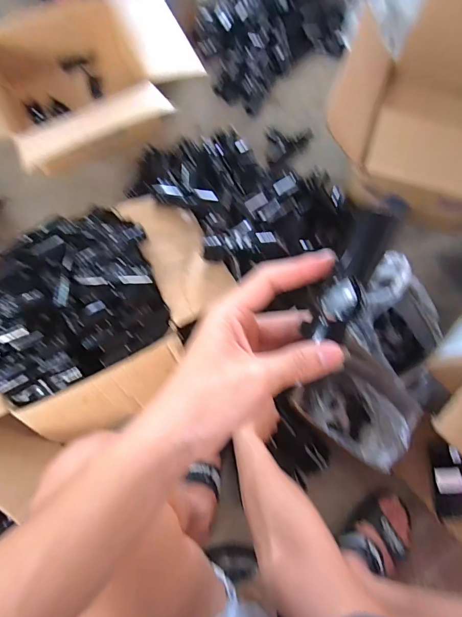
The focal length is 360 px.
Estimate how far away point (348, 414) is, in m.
0.639
